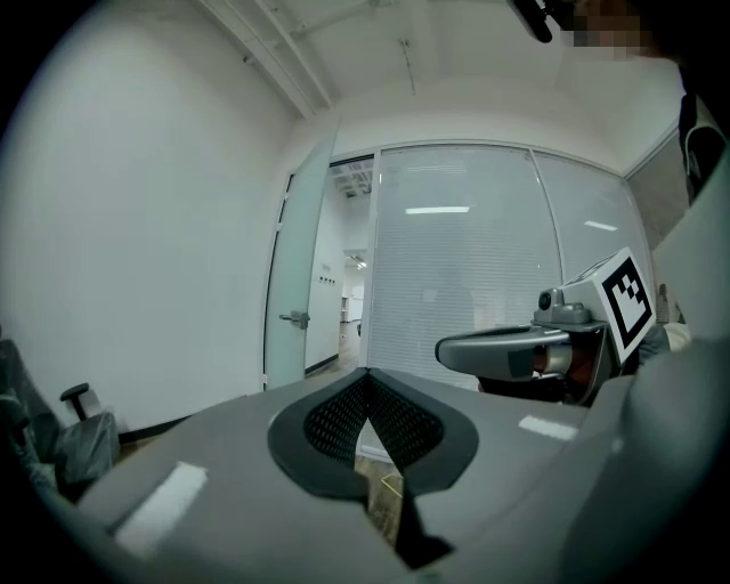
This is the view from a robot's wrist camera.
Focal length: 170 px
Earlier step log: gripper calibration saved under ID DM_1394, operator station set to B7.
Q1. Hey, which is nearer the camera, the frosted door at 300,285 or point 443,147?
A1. The frosted door at 300,285.

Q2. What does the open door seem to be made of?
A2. Frosted glass

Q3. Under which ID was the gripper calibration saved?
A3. DM_1394

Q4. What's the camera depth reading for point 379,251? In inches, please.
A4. About 42.4 inches.

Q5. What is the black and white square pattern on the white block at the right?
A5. A printed visual marker

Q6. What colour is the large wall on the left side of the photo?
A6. The wall is white.

